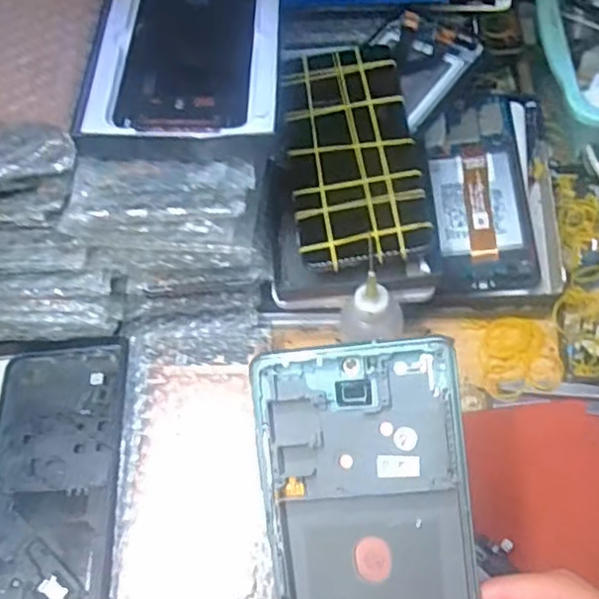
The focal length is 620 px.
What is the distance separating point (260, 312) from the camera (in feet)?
1.347

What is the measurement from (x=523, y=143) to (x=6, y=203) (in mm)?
334

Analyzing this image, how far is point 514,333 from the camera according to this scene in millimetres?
398

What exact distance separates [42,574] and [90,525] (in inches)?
1.34

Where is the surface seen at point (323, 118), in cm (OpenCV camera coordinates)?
(1.6, -11.2, 39.4)

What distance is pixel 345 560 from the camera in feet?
0.728

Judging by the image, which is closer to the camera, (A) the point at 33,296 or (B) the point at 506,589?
(B) the point at 506,589

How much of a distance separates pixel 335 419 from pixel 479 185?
25.6 centimetres

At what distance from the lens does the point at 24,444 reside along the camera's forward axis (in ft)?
1.242

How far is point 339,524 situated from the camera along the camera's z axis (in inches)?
8.70

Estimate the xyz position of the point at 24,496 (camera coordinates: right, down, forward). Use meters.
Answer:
(-0.158, 0.114, 0.362)

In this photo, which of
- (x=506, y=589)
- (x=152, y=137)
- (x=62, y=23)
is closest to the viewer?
(x=506, y=589)

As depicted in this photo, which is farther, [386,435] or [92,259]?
[92,259]

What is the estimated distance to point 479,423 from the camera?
0.372 metres

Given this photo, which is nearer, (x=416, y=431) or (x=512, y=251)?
(x=416, y=431)

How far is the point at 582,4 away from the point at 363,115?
23.5 centimetres

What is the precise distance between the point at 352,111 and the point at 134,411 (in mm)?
227

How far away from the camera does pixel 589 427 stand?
0.360 meters

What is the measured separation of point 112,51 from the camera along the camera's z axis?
0.346 m

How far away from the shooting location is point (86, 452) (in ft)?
1.225

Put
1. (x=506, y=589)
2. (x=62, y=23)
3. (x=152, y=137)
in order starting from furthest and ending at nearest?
1. (x=62, y=23)
2. (x=152, y=137)
3. (x=506, y=589)

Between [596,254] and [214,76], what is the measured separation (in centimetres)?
27.3

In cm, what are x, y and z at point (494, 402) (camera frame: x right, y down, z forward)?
(12.4, 6.5, 37.8)
